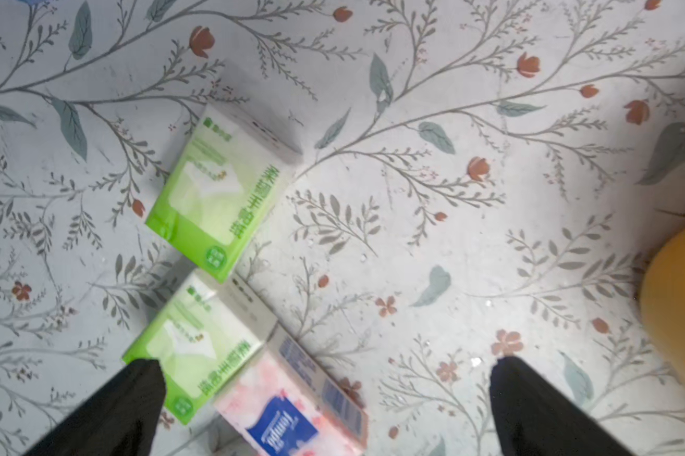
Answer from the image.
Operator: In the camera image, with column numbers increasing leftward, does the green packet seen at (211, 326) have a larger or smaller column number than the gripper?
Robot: larger
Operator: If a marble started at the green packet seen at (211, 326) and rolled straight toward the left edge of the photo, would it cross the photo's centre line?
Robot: no
